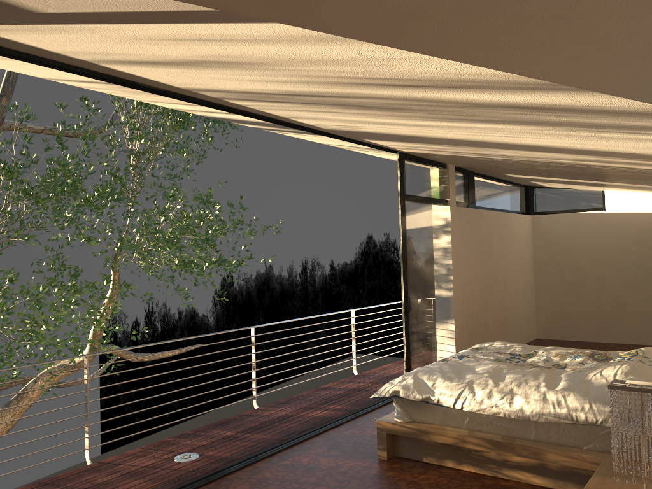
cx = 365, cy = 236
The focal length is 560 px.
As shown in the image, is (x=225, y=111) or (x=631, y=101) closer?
(x=631, y=101)

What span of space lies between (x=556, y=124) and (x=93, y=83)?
286cm

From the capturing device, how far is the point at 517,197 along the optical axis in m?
8.84

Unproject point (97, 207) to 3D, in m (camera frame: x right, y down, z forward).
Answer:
(-3.55, -0.37, 7.46)

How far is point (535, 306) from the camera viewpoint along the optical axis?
9031mm

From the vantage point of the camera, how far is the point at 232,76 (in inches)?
113

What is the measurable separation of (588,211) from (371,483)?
6.45 m

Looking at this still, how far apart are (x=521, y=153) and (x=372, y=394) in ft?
9.16

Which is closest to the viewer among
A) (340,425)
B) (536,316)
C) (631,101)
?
(631,101)

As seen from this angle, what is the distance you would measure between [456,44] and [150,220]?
5.91 metres

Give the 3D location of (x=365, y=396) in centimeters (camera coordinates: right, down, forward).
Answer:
(0, 161, 566)

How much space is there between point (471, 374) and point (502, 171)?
3.69m

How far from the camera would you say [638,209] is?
819 centimetres

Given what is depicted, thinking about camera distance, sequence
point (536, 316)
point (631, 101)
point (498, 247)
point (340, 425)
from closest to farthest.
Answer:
point (631, 101) → point (340, 425) → point (498, 247) → point (536, 316)

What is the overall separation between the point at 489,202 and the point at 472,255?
1.13m

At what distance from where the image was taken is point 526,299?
28.5ft

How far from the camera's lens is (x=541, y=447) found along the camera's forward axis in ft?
10.9

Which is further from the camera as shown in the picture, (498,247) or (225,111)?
(498,247)

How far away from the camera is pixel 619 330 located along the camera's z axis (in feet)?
27.3

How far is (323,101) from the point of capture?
3331 millimetres

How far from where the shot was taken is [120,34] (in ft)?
7.42

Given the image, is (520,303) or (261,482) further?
(520,303)

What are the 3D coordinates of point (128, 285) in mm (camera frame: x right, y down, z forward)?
(-3378, 705, 8016)
